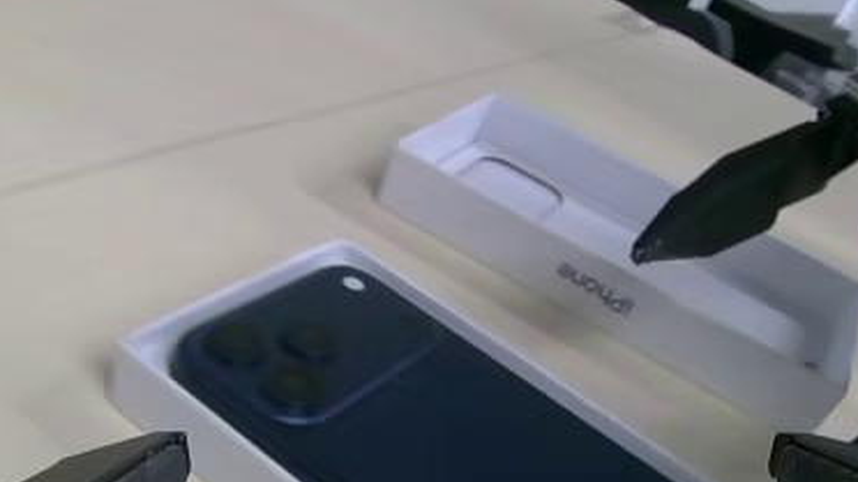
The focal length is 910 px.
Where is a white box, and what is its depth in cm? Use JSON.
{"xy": [580, 217], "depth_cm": 38.0}
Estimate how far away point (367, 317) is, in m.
0.259
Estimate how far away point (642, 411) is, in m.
0.290
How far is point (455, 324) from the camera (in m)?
0.270
